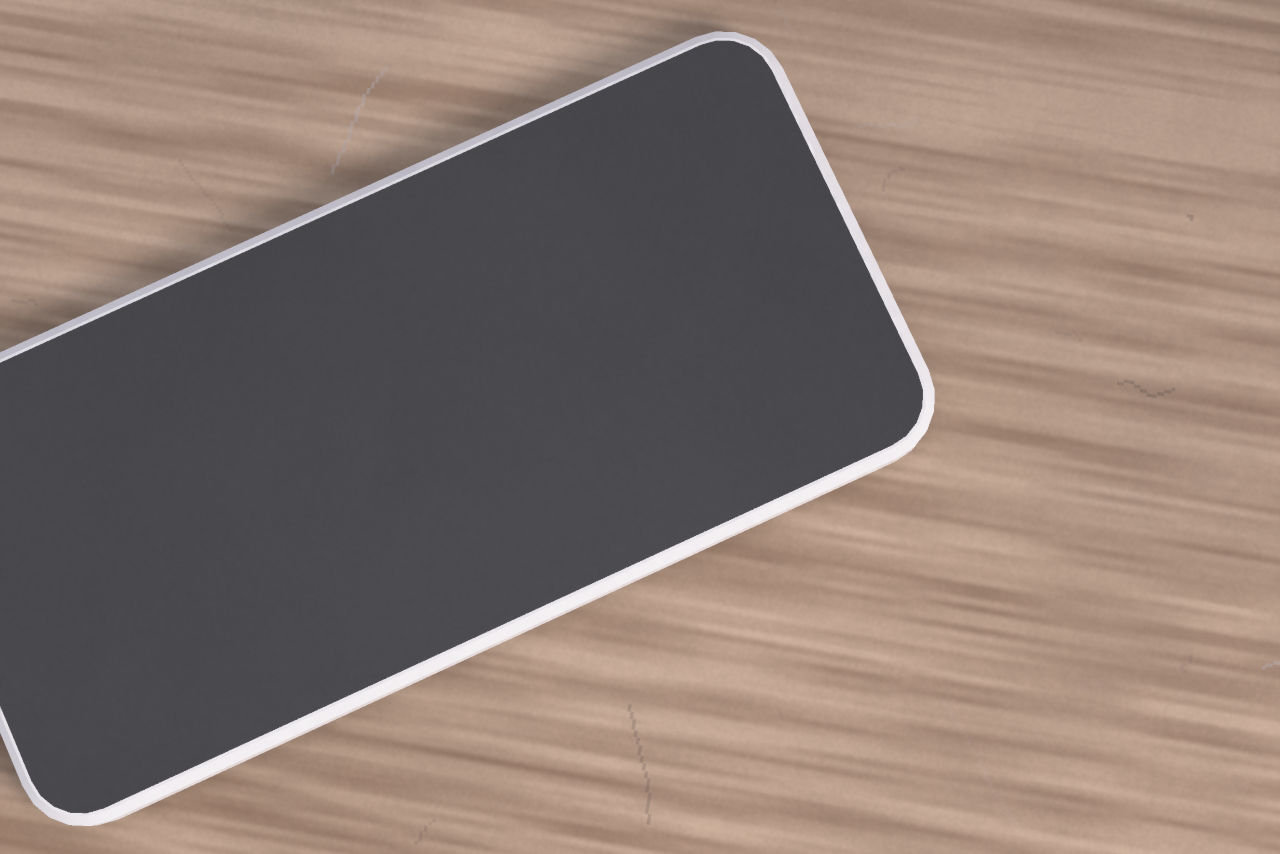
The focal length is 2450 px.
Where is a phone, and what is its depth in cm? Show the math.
Location: (431, 423)
Endpoints: (307, 213), (504, 641)
Apparent size = sqrt((504 - 307)^2 + (641 - 213)^2) = 471 px
True size ≈ 7.6 cm
Distance = focal length * true size / apparent size = 2450 * 7.6 / 471 = 39.5 cm
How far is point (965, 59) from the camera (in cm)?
40.2
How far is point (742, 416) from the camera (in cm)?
38.7
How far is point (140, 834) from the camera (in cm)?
38.9
